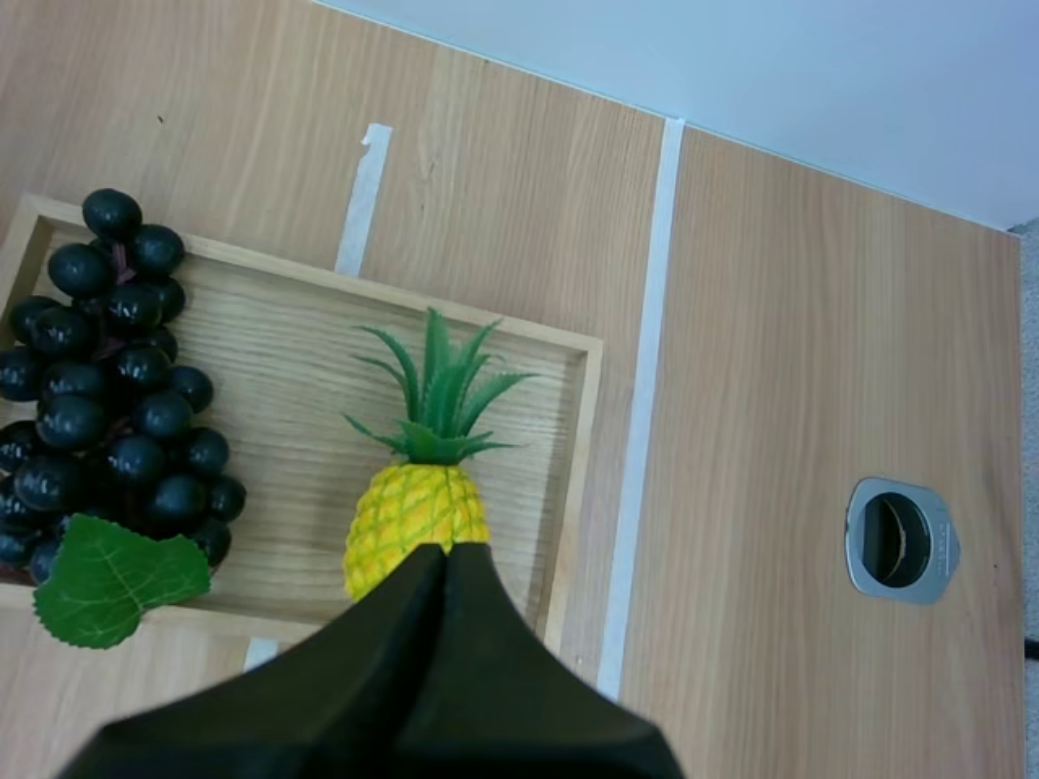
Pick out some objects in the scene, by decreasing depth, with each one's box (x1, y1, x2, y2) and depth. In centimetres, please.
wooden tray: [0, 196, 602, 651]; 29.0 cm
yellow toy pineapple: [344, 308, 531, 600]; 24.0 cm
black grape bunch: [0, 188, 245, 584]; 23.0 cm

